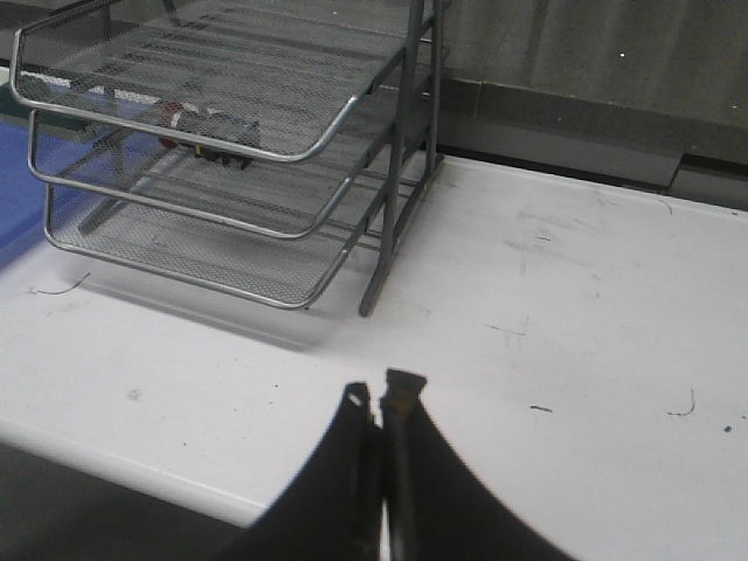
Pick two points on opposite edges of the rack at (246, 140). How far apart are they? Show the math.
True size: about 37.3 cm
Edges: (29, 157), (437, 157)
Apparent size = 437 - 29 = 408 px
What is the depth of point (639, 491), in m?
0.37
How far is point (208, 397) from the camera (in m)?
0.41
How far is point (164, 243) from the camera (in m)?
0.53
